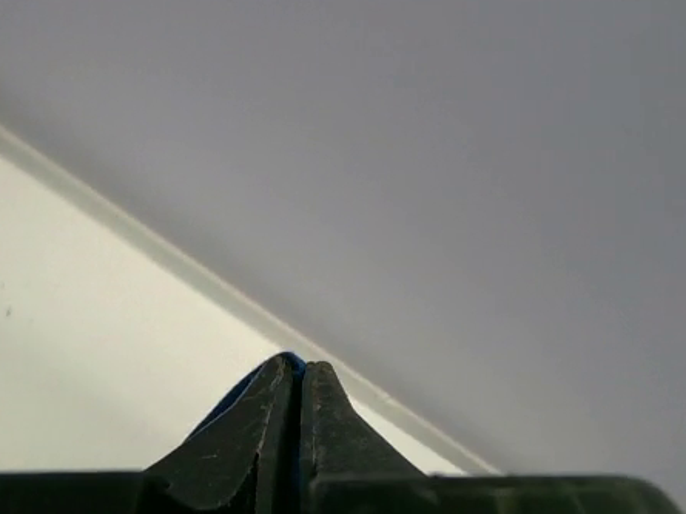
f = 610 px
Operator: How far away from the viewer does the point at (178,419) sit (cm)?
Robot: ~57.5 centimetres
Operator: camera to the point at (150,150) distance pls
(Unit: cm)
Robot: ~57.4 centimetres
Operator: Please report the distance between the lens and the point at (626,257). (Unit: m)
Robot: ~0.510 metres
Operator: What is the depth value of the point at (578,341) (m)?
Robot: ~0.597 metres
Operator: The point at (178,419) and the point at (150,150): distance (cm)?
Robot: ~25.9 centimetres
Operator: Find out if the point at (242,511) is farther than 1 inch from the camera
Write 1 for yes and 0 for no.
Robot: 1
